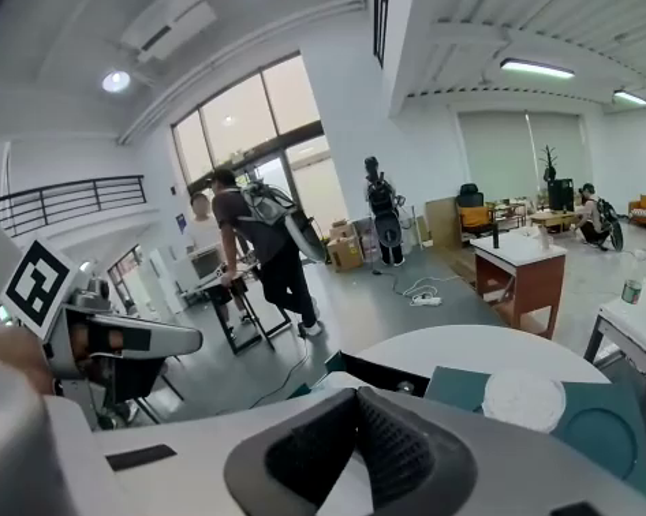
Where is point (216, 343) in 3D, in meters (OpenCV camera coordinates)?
(-1.400, 1.046, 2.435)

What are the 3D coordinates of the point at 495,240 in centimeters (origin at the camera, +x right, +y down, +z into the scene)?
(117.0, -15.7, 114.6)

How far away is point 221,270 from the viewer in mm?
1721

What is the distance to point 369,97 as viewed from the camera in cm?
353.4

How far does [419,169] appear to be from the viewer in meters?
3.628

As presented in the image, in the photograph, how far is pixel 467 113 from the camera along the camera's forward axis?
3.183 meters

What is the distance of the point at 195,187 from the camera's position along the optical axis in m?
5.011

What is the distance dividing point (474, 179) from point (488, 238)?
9.896 ft

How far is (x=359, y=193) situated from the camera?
402.3cm

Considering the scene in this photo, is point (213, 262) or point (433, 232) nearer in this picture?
point (213, 262)

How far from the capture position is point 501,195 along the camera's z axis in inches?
133.25

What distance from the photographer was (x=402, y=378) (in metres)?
0.262

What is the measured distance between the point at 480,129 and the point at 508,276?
3.798 m

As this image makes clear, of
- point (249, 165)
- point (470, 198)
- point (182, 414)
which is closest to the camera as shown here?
point (182, 414)

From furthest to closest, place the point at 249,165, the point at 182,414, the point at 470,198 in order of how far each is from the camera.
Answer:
1. the point at 249,165
2. the point at 470,198
3. the point at 182,414

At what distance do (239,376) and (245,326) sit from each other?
1106 millimetres

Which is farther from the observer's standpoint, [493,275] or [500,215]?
[500,215]

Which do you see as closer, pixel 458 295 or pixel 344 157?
pixel 458 295

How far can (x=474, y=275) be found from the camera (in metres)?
2.050

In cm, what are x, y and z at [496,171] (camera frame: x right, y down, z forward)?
(345.4, -194.4, 330.2)

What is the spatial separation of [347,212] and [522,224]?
378.6 centimetres

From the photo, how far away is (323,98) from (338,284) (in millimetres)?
3682

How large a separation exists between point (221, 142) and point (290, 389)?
5.521m
